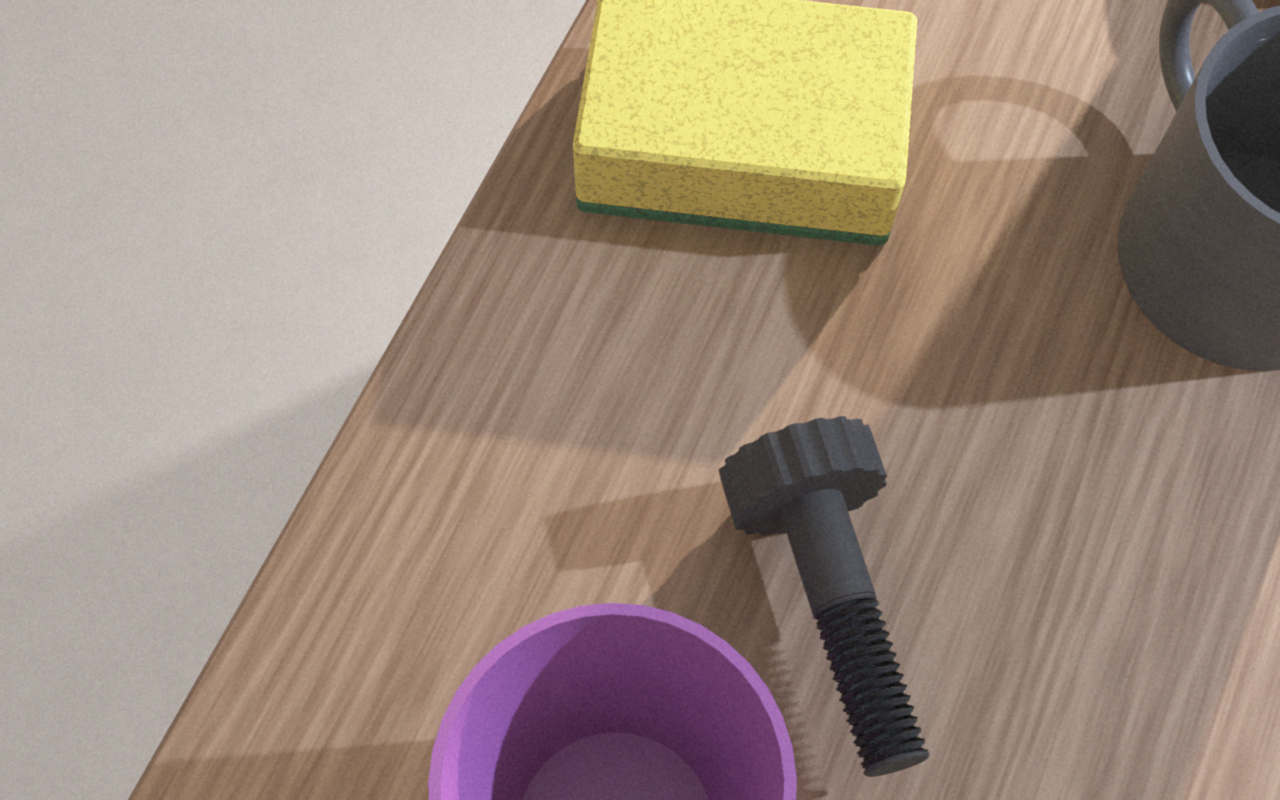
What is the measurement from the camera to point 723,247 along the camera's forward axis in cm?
54.5

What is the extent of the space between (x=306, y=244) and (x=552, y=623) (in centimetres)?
118.7

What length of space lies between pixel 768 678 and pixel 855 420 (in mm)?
82

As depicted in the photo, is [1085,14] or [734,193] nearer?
[734,193]

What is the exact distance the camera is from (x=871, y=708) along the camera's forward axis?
449mm

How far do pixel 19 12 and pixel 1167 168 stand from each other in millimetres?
1440

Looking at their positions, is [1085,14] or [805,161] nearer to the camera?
[805,161]

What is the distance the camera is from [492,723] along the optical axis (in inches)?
16.65

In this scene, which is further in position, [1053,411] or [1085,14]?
[1085,14]

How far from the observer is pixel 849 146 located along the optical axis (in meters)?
0.515

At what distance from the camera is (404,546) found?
0.501 meters

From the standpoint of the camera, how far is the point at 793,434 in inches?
18.32

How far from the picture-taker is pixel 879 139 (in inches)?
20.31

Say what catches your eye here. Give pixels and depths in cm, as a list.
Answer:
- bolt (813, 510): 47.1 cm

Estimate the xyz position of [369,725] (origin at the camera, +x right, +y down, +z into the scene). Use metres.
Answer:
(-0.080, 0.097, 0.478)

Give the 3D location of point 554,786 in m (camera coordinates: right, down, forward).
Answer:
(-0.025, 0.112, 0.467)

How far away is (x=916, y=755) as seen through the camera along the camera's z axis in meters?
0.443

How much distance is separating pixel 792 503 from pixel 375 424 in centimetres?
13.9
